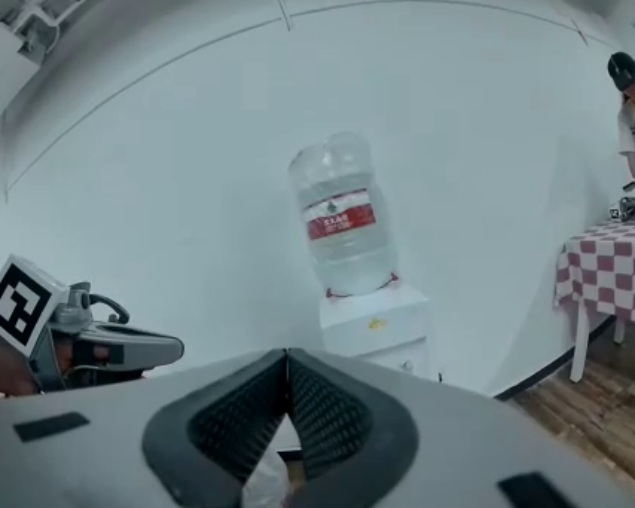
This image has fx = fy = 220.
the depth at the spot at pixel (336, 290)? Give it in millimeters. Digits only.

653

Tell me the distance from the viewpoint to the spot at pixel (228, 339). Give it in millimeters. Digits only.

855

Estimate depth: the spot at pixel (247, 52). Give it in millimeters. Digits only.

729

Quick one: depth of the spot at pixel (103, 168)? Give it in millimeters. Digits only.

780

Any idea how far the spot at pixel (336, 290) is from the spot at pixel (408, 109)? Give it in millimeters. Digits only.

747

